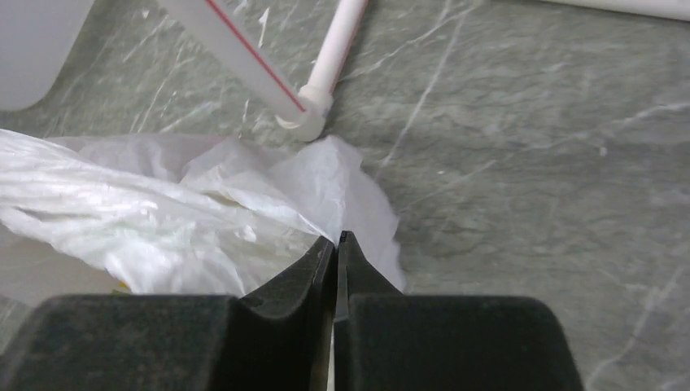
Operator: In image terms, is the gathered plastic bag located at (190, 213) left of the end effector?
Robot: Yes
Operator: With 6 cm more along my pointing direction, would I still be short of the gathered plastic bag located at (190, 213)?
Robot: No
